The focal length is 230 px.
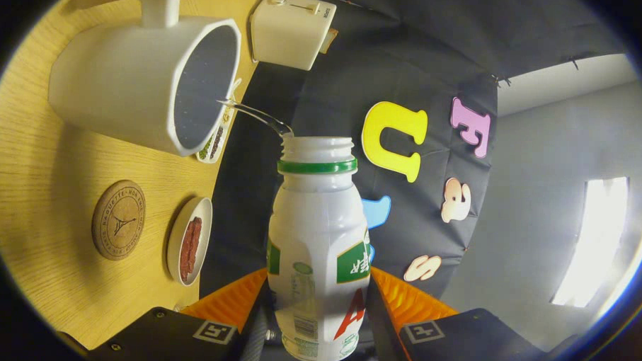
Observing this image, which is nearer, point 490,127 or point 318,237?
point 318,237

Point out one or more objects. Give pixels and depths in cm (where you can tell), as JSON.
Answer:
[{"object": "thin clear stream", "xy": [255, 112]}, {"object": "small card", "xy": [214, 139]}, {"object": "white cup", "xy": [140, 80], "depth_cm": 5.6}, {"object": "white toaster", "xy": [291, 28], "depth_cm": 38.3}, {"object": "white plastic bottle", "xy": [317, 248], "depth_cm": 9.8}, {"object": "round wooden coaster", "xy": [118, 220]}]

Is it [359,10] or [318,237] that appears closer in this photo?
[318,237]

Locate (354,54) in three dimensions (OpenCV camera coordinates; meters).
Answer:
(0.148, -0.646, 0.891)

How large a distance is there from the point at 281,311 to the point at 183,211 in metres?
0.287

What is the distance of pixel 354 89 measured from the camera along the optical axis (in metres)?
0.892

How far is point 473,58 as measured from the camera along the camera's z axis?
1108mm

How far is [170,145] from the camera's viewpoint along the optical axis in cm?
7.7

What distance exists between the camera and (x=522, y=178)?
1.409 m

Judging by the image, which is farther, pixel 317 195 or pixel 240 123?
pixel 240 123

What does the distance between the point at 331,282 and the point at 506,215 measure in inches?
76.84

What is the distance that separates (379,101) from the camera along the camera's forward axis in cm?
92.7

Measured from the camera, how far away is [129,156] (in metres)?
0.168

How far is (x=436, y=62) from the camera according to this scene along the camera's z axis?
103.8 cm

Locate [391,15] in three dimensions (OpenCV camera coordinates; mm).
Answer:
(373, -1009, 891)

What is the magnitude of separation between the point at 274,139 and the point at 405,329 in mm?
788

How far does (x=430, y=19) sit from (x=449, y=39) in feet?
0.753

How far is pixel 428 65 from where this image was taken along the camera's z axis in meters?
1.018
